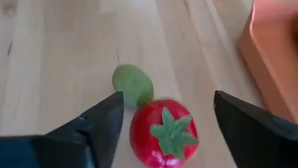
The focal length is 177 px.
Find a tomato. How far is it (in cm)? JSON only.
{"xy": [164, 131], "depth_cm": 15.4}
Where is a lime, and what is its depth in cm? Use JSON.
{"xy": [134, 84], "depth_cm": 20.2}
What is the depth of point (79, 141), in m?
0.06
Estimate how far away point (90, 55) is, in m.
0.26
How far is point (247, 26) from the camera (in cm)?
21.1
